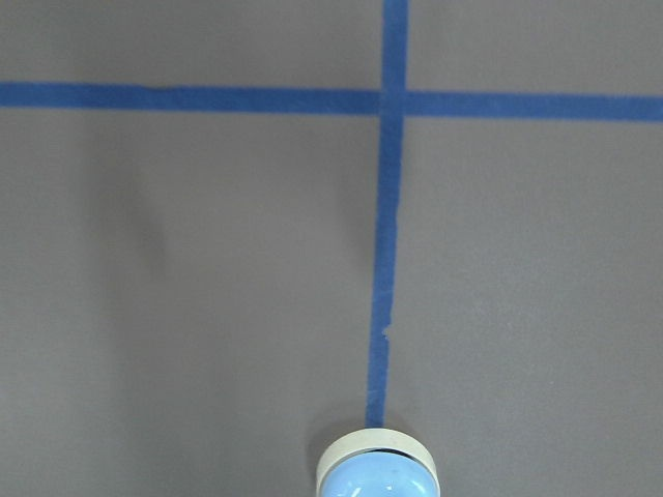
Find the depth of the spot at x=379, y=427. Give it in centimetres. 25.2 centimetres
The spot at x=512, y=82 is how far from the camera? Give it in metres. 0.192 metres
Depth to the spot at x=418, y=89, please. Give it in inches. 7.7 inches
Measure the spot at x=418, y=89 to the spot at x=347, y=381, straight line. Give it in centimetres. 14.3 centimetres
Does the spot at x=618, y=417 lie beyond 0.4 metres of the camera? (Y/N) N
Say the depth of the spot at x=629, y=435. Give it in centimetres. 24.9 centimetres
